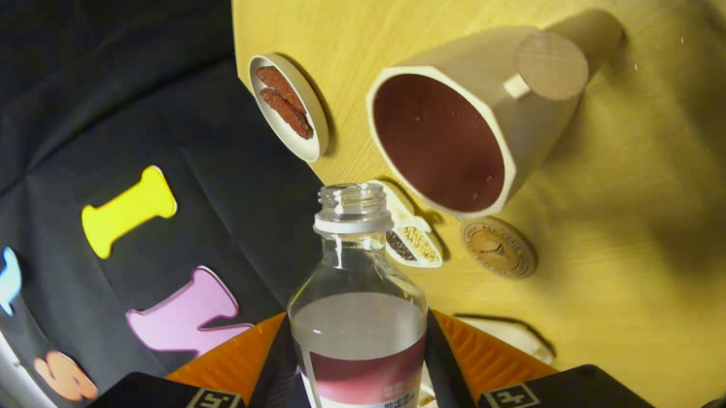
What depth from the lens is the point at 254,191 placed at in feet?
2.33

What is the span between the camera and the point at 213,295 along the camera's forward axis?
2.017 ft

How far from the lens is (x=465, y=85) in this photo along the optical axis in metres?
0.10

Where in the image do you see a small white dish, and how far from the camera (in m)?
(289, 106), 0.484 m

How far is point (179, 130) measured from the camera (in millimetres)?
733

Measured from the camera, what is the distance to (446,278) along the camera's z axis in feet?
1.51

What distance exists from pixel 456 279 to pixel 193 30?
0.96 meters

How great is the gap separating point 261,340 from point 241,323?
581 millimetres

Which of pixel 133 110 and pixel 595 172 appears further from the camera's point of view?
pixel 133 110

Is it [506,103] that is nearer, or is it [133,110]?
[506,103]

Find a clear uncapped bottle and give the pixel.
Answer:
(359, 313)

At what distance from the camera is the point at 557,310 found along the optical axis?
0.30 metres

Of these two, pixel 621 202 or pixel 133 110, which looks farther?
pixel 133 110

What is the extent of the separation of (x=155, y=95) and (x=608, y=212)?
105.9cm

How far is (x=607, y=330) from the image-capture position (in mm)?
243

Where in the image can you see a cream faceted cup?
(473, 118)

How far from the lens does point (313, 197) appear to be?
726mm

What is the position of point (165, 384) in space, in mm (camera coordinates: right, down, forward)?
(-63, 68, 71)

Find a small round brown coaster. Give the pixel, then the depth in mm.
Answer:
(500, 247), 314 mm

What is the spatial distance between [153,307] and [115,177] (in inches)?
15.87

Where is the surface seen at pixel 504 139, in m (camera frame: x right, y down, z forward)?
(0.048, -0.025, 0.098)
